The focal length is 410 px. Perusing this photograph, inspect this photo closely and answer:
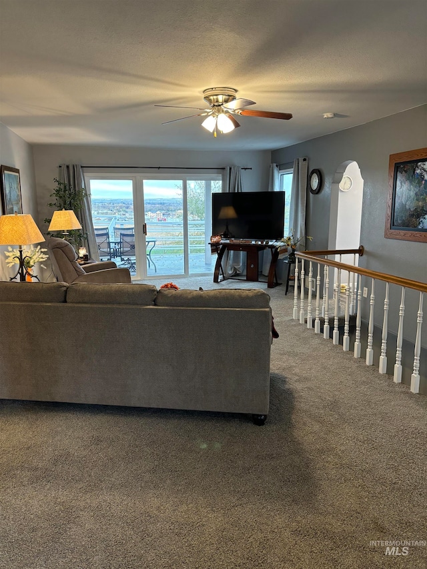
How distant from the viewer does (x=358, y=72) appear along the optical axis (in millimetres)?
3051

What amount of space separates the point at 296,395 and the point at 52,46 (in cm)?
289

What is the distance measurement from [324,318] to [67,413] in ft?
10.3

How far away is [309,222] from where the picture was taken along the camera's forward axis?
683 cm

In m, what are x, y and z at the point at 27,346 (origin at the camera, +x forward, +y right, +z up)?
(2.78, -1.25, -0.42)

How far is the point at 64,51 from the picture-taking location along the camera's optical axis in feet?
8.58

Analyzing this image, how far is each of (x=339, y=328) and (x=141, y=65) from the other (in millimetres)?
3753

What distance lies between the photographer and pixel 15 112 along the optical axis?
4.41 metres

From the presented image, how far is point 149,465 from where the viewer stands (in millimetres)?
2338

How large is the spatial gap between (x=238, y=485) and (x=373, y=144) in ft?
14.5

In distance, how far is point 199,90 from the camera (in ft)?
11.5

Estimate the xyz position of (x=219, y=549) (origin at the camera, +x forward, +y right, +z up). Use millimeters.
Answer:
(1770, 27, -1132)

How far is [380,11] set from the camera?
2107mm

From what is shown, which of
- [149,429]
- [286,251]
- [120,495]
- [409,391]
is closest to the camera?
[120,495]

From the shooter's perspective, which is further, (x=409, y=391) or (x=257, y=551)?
(x=409, y=391)

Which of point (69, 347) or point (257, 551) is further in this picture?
point (69, 347)

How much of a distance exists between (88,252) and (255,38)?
5.58m

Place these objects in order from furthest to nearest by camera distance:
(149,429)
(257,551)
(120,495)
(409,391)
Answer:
(409,391)
(149,429)
(120,495)
(257,551)

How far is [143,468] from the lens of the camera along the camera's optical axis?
7.57 feet

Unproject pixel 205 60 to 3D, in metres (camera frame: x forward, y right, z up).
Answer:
(2.77, -0.06, 1.50)

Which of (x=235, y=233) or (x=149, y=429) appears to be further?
(x=235, y=233)

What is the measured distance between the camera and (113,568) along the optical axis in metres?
1.67

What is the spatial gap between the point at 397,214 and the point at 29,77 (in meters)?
3.91
